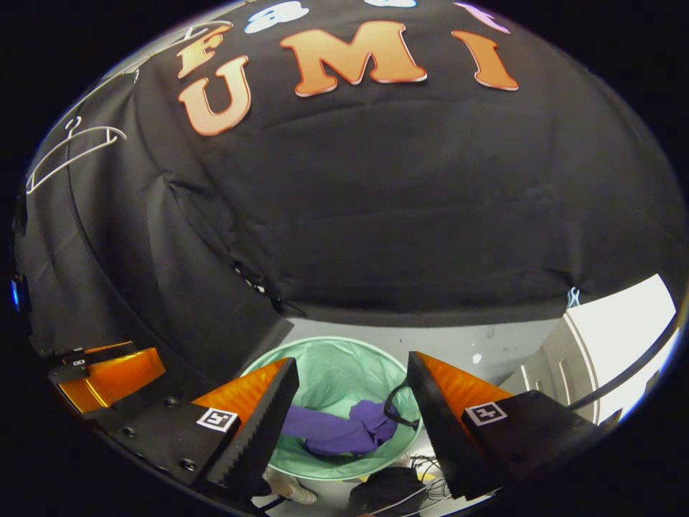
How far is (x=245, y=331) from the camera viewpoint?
0.937 m

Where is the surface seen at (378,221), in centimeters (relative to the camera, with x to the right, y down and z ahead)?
(11.5, -14.2, 75.7)

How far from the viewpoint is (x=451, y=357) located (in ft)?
3.123

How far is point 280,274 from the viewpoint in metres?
1.006

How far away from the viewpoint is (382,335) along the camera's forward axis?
1158 mm

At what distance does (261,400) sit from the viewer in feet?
0.292

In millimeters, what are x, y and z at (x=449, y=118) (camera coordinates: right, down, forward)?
(300, -462, 491)

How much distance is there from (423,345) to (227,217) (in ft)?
3.754

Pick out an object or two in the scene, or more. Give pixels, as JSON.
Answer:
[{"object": "bare white hanger", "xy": [74, 151]}]

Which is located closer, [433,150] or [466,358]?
[433,150]

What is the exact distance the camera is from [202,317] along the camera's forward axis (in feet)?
2.529

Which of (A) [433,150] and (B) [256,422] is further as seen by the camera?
(A) [433,150]

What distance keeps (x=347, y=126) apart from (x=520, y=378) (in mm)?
985

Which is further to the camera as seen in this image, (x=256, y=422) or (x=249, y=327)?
(x=249, y=327)

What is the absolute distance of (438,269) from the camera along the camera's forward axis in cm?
86.5

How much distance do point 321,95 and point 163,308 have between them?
963mm

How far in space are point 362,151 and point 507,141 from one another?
0.472 m

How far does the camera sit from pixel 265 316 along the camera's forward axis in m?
1.038
